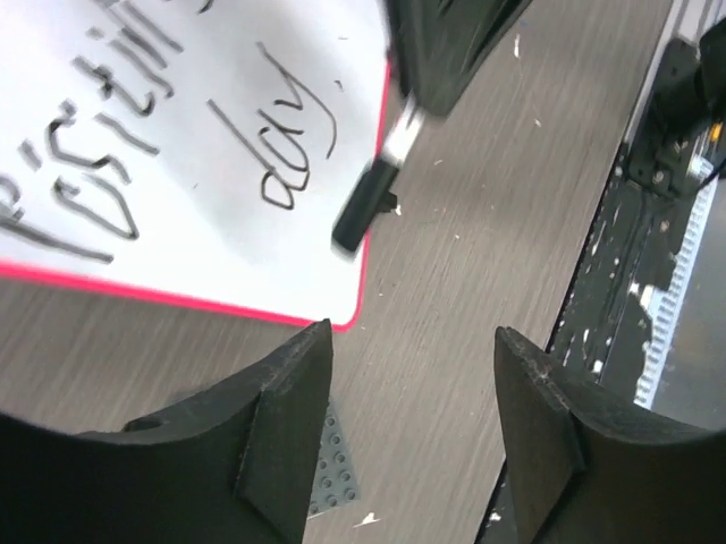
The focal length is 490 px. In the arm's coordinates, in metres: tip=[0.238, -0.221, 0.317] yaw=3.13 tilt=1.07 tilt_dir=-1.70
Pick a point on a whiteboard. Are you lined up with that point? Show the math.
Whiteboard: at (160, 124)
Going straight down, the gripper lands at: (342, 353)
Gap right in the picture: about -0.113 m
Gap up in the picture: about 0.118 m
Picture right, in the arm's axes = (cos(yaw), sin(yaw)) = (cos(3.13), sin(3.13)) = (-1.000, 0.012)
Picture up, in the arm's axes = (-sin(yaw), cos(yaw)) = (-0.012, -1.000)
Move = gap right * picture right + gap up * picture up = -0.113 * (-1.000, 0.012) + 0.118 * (-0.012, -1.000) = (0.112, -0.119) m
Goal = tip + move = (0.238, -0.221) + (0.112, -0.119) = (0.350, -0.340) m
Distance to move = sqrt(0.112^2 + (-0.119)^2) = 0.163 m
Lined up (within 0.02 m)? 0.163 >= 0.02, so no
